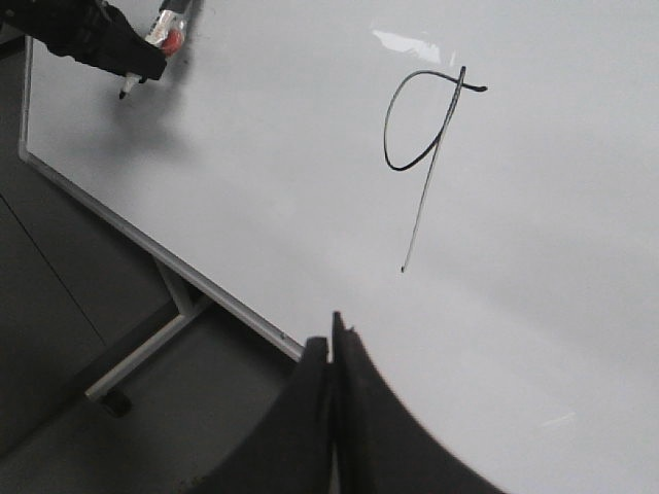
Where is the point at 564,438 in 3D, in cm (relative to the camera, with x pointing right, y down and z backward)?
(16.6, 14.2, -35.7)

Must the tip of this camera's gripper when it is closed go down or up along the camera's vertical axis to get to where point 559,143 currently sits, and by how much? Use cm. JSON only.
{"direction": "up", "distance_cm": 9.2}

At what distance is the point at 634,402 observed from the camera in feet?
1.059

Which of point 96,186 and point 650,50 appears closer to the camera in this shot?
point 650,50

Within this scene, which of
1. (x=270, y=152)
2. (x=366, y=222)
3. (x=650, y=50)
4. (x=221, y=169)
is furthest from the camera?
(x=221, y=169)

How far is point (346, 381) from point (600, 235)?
29.0cm

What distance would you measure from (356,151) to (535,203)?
0.503ft

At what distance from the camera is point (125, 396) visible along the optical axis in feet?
4.228

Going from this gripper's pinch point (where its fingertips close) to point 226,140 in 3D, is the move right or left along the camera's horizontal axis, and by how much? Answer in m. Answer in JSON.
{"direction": "left", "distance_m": 0.107}

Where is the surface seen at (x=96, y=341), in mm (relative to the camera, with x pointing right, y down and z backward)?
(-549, 253, -1221)

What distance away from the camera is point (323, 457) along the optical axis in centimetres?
7.0

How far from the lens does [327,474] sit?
2.71 inches

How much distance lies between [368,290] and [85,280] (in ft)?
2.864

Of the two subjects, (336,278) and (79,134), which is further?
(79,134)

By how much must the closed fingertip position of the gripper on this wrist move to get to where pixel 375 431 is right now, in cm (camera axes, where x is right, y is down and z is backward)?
(0.4, -0.3, 4.2)

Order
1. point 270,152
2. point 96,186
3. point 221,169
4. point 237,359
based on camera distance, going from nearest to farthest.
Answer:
point 270,152
point 221,169
point 96,186
point 237,359

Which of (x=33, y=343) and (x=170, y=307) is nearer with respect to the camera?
(x=33, y=343)

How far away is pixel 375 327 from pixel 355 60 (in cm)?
22.9

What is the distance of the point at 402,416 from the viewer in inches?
3.11

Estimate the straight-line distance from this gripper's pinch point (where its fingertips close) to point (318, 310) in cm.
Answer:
37.1

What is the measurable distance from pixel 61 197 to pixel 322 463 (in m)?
1.045

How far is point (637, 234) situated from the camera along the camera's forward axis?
31.0cm

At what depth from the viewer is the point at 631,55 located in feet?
0.988

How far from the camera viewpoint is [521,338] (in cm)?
36.7

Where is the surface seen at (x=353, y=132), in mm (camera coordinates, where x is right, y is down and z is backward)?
(23, -88, -433)

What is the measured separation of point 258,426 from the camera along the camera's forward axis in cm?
7.8

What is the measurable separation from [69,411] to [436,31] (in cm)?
127.8
